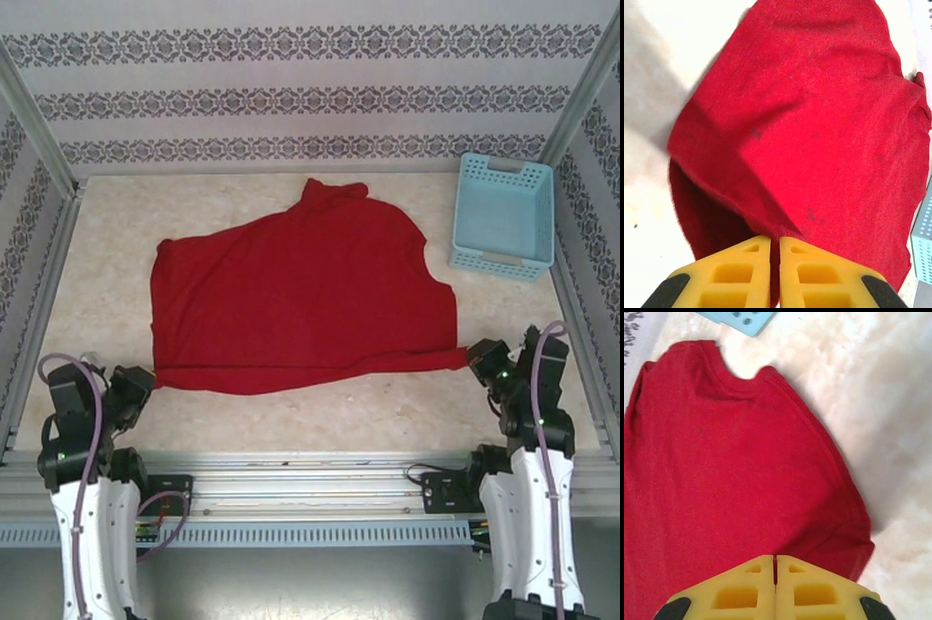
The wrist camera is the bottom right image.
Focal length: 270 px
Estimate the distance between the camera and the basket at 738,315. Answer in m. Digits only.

0.274

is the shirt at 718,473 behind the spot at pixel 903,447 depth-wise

yep

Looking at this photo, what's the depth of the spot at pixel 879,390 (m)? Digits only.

0.200

